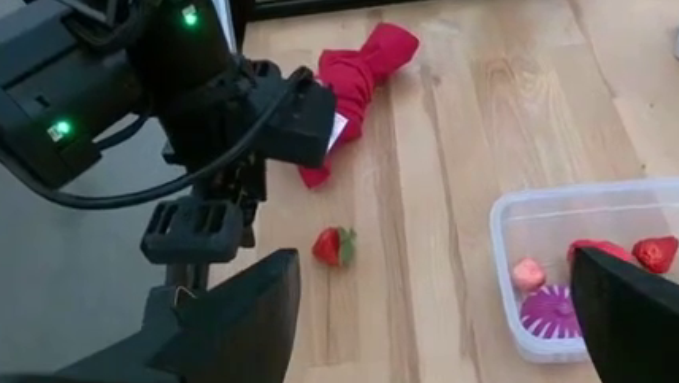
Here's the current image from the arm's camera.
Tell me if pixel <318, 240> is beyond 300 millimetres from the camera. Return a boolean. True
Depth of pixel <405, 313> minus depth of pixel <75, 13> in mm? I'd say 188 millimetres.
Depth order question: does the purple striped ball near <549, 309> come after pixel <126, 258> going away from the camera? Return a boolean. False
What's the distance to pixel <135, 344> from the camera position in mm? That's 68 millimetres.
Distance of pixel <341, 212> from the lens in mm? Maybe 500 millimetres.
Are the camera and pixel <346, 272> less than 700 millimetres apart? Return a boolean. True
